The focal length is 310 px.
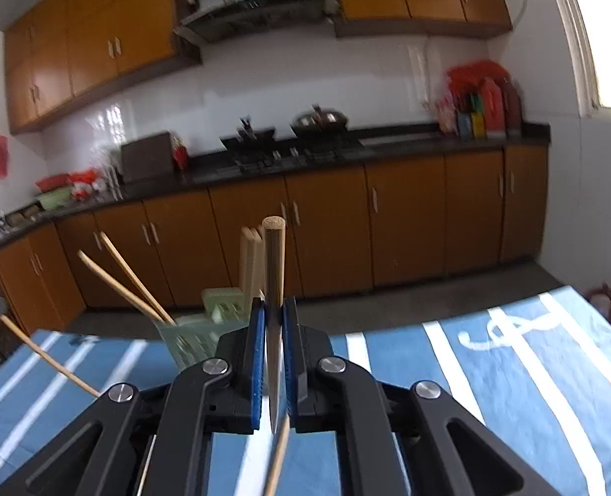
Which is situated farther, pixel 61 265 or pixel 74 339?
pixel 61 265

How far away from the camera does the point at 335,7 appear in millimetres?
1302

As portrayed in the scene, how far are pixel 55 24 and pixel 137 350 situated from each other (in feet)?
7.64

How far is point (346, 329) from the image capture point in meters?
1.46

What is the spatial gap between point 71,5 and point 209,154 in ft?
5.21

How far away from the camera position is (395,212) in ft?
4.84

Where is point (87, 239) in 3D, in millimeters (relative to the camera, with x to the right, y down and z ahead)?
(-1336, -35, 1545)

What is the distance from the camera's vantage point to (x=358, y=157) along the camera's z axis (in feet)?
4.51

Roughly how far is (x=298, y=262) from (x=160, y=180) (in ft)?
3.20

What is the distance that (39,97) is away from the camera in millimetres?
1347

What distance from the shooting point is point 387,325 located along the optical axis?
1434 millimetres

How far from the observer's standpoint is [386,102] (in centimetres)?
177.7

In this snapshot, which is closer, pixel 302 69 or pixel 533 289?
pixel 533 289

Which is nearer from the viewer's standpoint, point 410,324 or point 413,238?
point 410,324

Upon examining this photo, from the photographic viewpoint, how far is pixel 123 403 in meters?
0.06

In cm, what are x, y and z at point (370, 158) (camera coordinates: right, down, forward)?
(30.9, -41.2, 136.9)

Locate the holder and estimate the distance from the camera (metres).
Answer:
[195,336], 0.341 metres

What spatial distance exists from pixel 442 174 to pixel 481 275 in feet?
2.33
